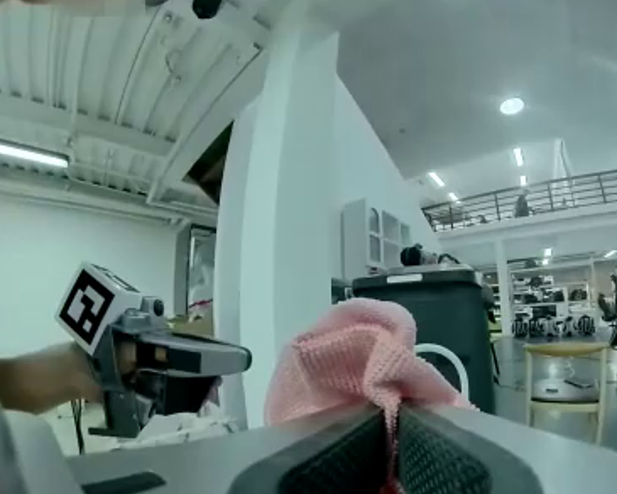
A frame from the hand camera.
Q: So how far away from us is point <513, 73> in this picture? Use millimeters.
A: It's 3327 millimeters away.
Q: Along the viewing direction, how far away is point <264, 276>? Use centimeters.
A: 80.6 centimeters.
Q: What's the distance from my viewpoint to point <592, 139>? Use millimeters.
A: Point <592, 139> sits about 3292 millimeters away.
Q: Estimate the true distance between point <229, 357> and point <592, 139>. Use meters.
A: Around 7.546 meters, point to point.
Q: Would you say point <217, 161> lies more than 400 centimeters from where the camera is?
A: no
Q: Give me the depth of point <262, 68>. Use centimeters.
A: Around 151.1 centimeters.
